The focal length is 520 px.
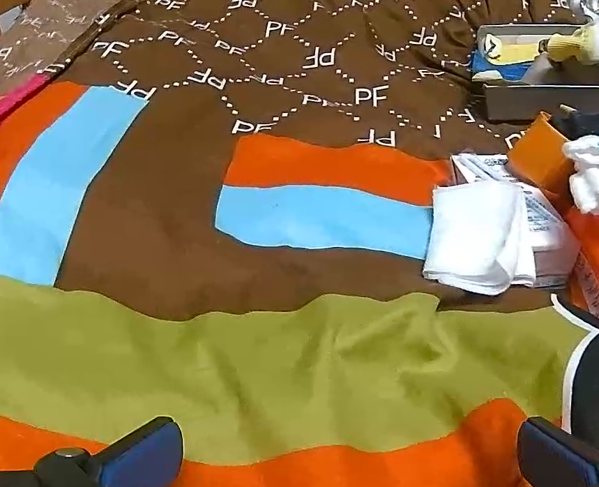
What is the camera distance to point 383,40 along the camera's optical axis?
0.63m

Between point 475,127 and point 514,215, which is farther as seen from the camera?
point 475,127

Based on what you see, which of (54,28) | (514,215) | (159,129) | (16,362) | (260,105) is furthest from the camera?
(54,28)

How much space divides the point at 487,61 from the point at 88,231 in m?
0.55

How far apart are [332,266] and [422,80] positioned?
361 mm

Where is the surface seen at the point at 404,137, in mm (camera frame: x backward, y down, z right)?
(-421, -88, 85)

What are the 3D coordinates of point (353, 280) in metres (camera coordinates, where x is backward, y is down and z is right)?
(-0.271, 0.019, 0.028)

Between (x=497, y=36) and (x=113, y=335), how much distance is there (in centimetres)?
64.6

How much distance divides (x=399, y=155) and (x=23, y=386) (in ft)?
1.04

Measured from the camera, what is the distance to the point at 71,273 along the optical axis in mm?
233

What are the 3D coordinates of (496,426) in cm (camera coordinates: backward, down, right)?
(-17.6, 6.8, 7.3)

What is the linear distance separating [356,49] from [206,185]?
290 millimetres

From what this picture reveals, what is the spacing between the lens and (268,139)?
397 millimetres

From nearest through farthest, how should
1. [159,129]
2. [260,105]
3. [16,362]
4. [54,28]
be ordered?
[16,362] < [159,129] < [260,105] < [54,28]

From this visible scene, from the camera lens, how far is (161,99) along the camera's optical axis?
1.270 feet

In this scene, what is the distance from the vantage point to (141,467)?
0.11 m

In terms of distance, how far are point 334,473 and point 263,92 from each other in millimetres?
367

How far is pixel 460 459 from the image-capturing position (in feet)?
0.59

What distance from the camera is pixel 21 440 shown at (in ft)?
0.51

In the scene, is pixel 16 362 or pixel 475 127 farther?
pixel 475 127

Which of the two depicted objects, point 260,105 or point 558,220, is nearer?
point 558,220

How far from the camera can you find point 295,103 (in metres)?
0.45

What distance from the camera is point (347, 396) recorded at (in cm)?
19.4
